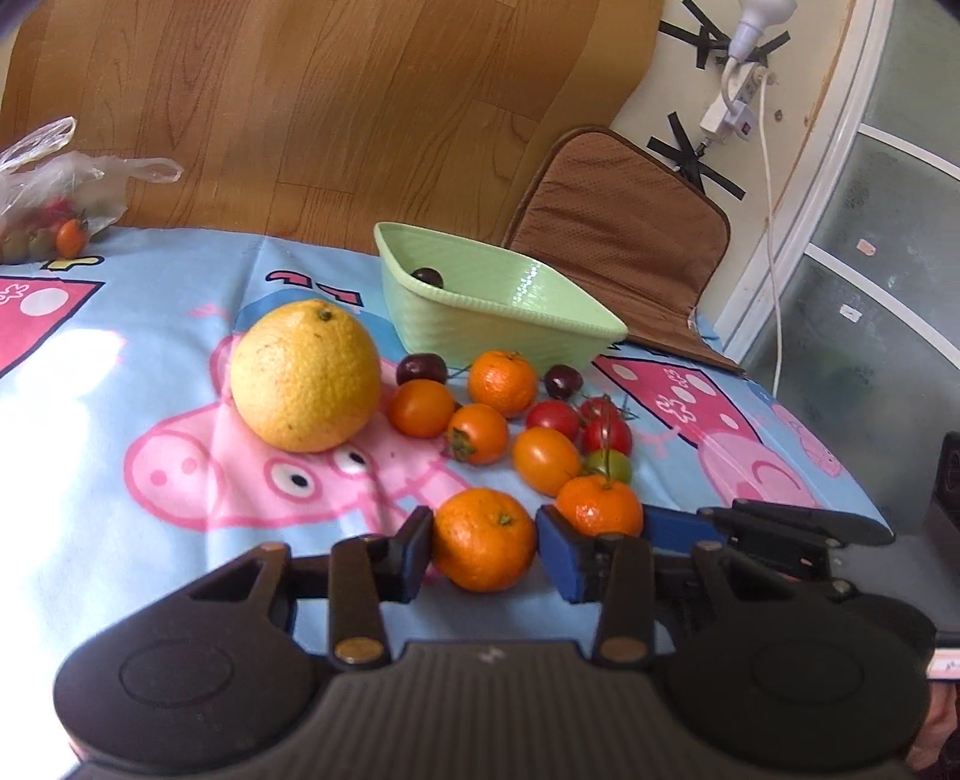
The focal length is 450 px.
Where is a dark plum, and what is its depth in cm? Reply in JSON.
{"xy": [425, 364], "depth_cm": 23.1}
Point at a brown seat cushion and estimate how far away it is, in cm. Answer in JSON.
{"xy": [605, 212], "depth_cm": 53.0}
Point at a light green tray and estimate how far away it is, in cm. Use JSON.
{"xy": [491, 318], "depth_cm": 25.6}
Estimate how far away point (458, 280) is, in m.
0.40
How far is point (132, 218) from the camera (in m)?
0.31
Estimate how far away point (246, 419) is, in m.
0.16
